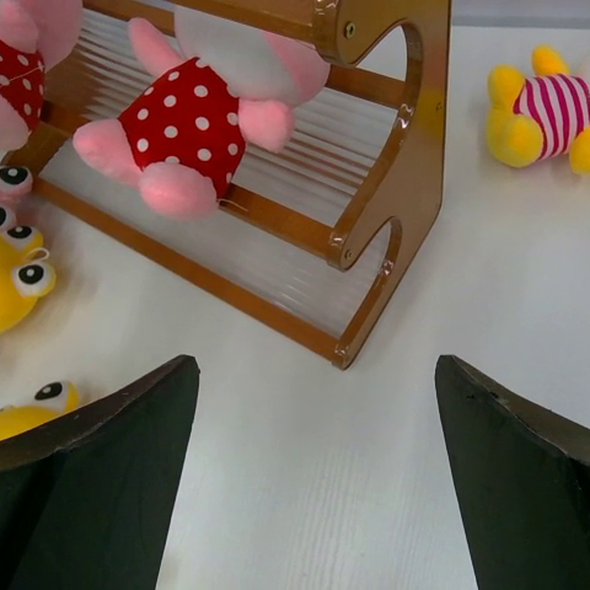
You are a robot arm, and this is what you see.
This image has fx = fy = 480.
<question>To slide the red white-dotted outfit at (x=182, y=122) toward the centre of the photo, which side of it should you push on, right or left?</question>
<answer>left</answer>
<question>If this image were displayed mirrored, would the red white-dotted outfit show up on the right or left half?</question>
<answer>right</answer>
